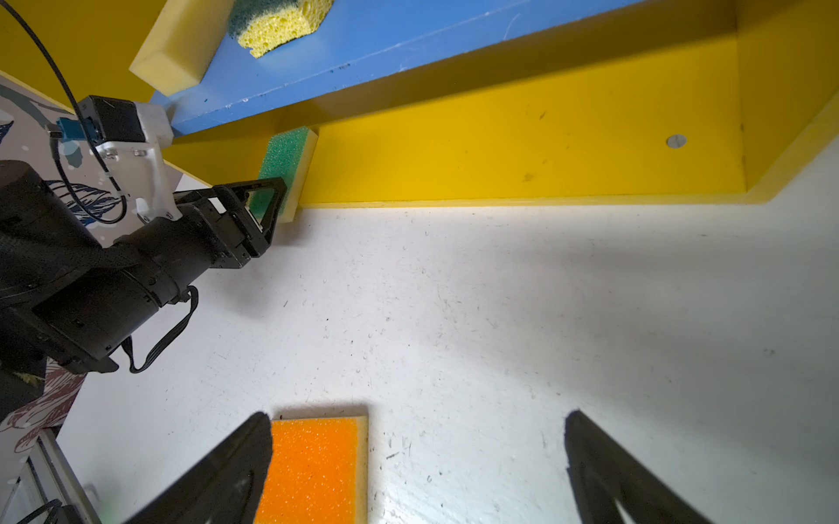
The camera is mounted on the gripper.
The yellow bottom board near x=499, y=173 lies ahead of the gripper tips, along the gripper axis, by 181 millimetres.
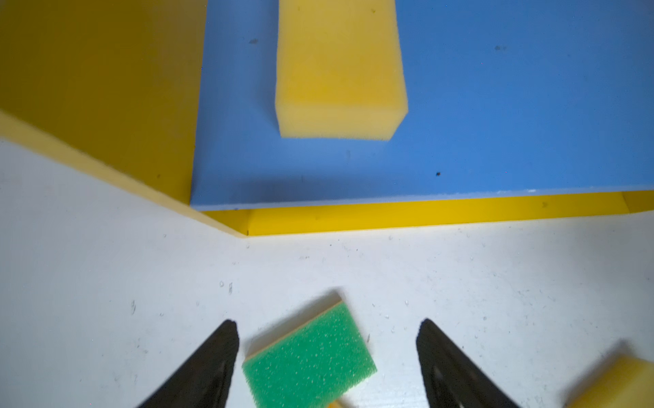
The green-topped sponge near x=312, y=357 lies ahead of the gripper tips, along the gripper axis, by 74 millimetres.
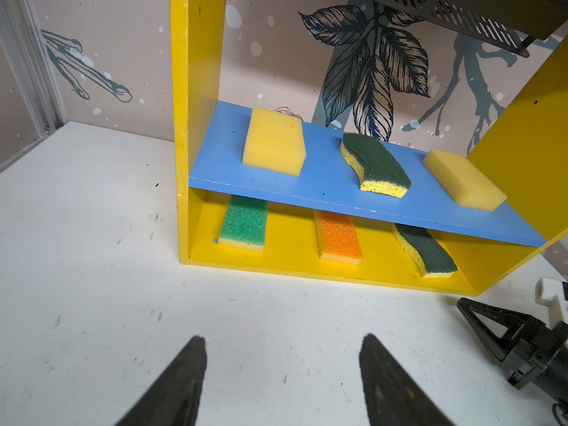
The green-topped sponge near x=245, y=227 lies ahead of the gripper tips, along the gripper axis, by 253 millimetres.
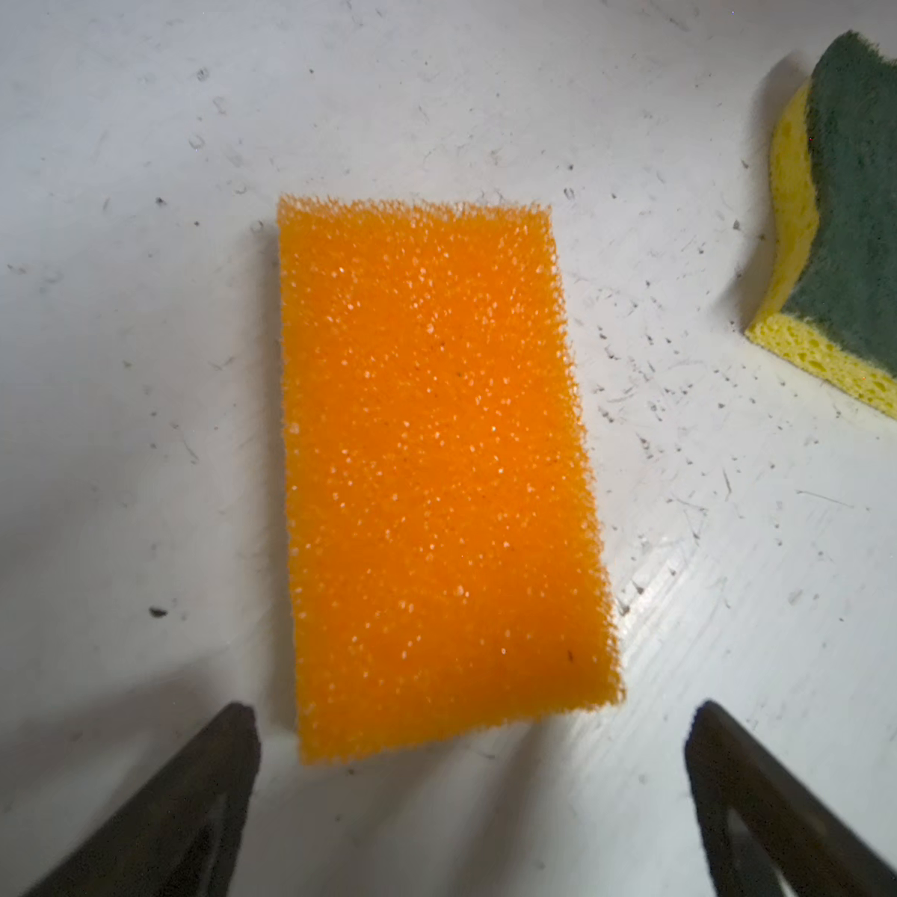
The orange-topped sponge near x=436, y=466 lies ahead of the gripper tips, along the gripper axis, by 38 millimetres.
